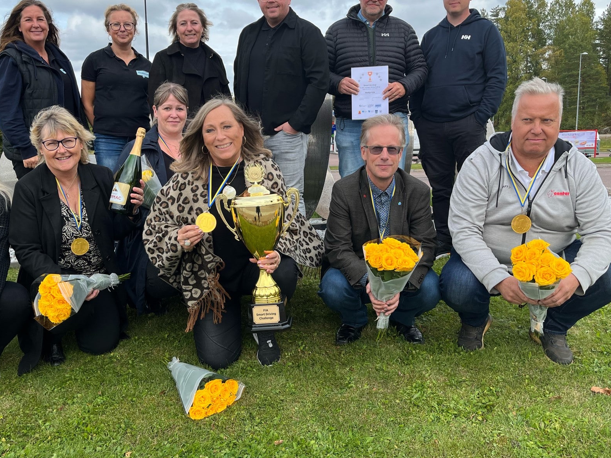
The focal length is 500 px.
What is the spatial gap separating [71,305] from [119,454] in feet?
3.24

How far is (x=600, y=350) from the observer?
135 inches

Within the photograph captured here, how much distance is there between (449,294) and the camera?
11.1 ft

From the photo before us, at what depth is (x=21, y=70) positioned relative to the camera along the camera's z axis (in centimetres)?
411

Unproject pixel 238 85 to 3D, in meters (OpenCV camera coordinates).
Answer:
(-0.63, -1.35, 4.69)

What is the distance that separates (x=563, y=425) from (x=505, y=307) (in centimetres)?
178

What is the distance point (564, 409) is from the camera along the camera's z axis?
274 centimetres

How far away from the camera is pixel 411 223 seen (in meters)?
3.49

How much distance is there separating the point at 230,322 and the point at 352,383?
36.5 inches

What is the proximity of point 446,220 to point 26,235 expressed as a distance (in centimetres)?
387

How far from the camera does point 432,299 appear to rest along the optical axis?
3.46 m

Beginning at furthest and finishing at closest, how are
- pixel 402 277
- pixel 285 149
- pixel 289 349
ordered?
pixel 285 149, pixel 289 349, pixel 402 277

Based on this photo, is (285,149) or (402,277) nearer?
(402,277)

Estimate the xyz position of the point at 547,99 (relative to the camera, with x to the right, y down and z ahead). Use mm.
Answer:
(1425, -768, 3063)

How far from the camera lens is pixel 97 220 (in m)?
3.46

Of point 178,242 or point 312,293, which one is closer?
point 178,242

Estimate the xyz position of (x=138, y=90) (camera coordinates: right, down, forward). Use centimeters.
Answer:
(-160, -132, 470)

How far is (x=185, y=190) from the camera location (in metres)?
3.30

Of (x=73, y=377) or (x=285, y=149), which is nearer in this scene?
(x=73, y=377)

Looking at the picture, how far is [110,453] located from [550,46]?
5344 cm

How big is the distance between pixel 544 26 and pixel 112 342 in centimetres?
5729

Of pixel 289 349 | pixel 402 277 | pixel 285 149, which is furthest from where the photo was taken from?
pixel 285 149

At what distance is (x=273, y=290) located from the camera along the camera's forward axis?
10.4 ft
